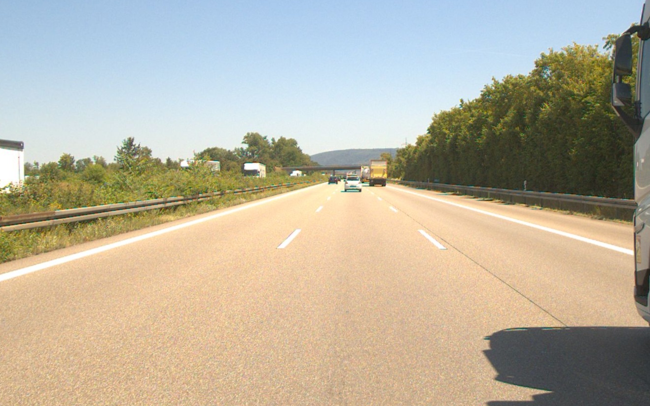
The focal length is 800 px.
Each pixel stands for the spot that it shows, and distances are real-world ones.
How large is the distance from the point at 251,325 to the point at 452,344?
2112mm

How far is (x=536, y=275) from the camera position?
12.3 m

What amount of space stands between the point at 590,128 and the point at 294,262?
94.2ft

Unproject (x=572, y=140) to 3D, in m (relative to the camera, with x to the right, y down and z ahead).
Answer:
(13.96, -3.36, 44.11)

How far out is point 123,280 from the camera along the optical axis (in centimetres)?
1179

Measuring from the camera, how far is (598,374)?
20.3 ft

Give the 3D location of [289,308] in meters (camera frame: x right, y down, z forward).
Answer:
(-0.40, 1.16, 9.31)

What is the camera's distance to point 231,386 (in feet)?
19.3

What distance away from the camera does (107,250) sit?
16508mm

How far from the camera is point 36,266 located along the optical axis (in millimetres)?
13590

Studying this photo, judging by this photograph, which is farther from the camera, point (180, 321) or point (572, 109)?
point (572, 109)

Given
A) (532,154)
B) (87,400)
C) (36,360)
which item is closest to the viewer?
(87,400)

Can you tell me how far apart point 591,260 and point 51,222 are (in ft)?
37.3

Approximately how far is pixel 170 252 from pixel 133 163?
13.6m

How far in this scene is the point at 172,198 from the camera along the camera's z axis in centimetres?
2942

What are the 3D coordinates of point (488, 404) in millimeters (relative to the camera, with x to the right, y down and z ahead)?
(1108, 1299, 5371)

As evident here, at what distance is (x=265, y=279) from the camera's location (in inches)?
467

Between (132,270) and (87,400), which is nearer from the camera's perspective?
(87,400)

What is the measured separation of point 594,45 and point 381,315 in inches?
1534

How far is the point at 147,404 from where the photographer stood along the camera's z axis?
5.45 meters

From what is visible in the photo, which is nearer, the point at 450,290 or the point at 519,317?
the point at 519,317

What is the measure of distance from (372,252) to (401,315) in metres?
7.32

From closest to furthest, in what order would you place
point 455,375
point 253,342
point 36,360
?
point 455,375 → point 36,360 → point 253,342
